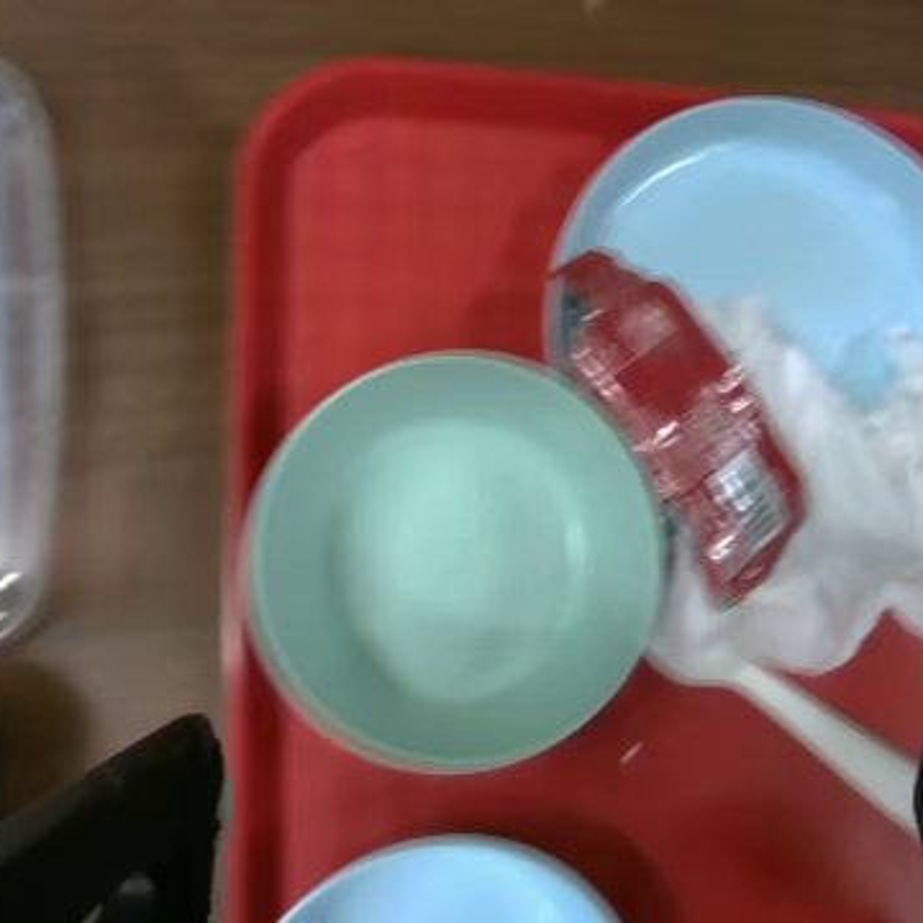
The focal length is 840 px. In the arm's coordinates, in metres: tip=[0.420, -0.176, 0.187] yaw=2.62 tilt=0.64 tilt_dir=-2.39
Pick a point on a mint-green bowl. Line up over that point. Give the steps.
Mint-green bowl: pixel (455, 526)
Spot straight below the gripper: (451, 647)
Error right in the image ≈ 0.000 m
Error up in the image ≈ 0.040 m
Image right, in the arm's axes = (cos(yaw), sin(yaw)) = (cos(2.62), sin(2.62)) = (-0.867, 0.498)
Image up, in the arm's axes = (-sin(yaw), cos(yaw)) = (-0.498, -0.867)
Move = error right × image right + error up × image up = 0.000 × (-0.867, 0.498) + 0.040 × (-0.498, -0.867) = (-0.020, -0.035) m
New position = tip + move = (0.420, -0.176) + (-0.020, -0.035) = (0.400, -0.211) m
Length of the move = √((-0.020)² + (-0.035)²) = 0.040 m
Lined up before moving (within 0.02 m)? 0.040 ≥ 0.02, so no
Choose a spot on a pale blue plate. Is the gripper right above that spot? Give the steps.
Pale blue plate: pixel (767, 203)
Spot straight below the gripper: (451, 647)
Error right in the image ≈ 0.117 m
Error up in the image ≈ 0.169 m
Image right, in the arm's axes = (cos(yaw), sin(yaw)) = (cos(2.62), sin(2.62)) = (-0.867, 0.498)
Image up, in the arm's axes = (-sin(yaw), cos(yaw)) = (-0.498, -0.867)
Move = error right × image right + error up × image up = 0.117 × (-0.867, 0.498) + 0.169 × (-0.498, -0.867) = (-0.186, -0.088) m
New position = tip + move = (0.420, -0.176) + (-0.186, -0.088) = (0.234, -0.264) m
Length of the move = √((-0.186)² + (-0.088)²) = 0.206 m
Lined up (within 0.02 m)? 0.206 ≥ 0.02, so no
